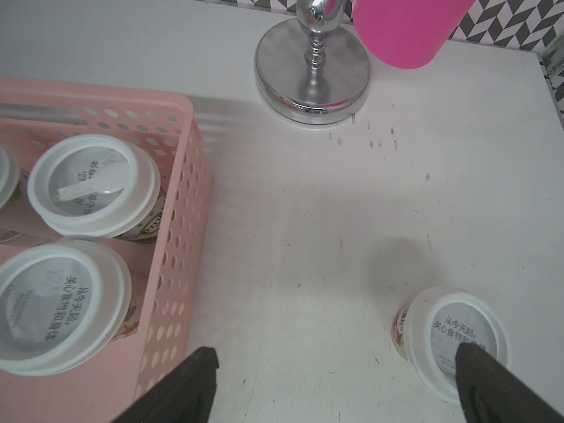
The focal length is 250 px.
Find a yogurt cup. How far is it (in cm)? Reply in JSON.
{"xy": [442, 334], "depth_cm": 18.0}
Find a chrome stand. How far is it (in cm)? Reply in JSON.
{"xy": [313, 82], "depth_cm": 30.2}
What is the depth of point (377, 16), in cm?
17.9
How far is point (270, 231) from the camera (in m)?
0.253
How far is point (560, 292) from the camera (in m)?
0.278
